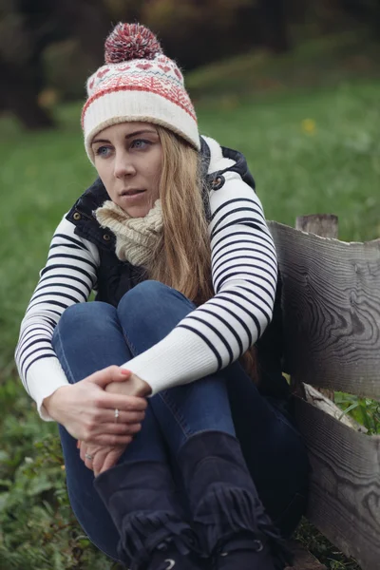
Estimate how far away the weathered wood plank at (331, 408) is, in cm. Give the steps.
Edges: (304, 390), (367, 432)
True size ≈ 21.5 cm
Apparent size = sqrt((367 - 304)^2 + (432 - 390)^2) = 76 px
Focal length ≈ 940 px
Distance = focal length * true size / apparent size = 940 * 21.5 / 76 = 265.9 cm
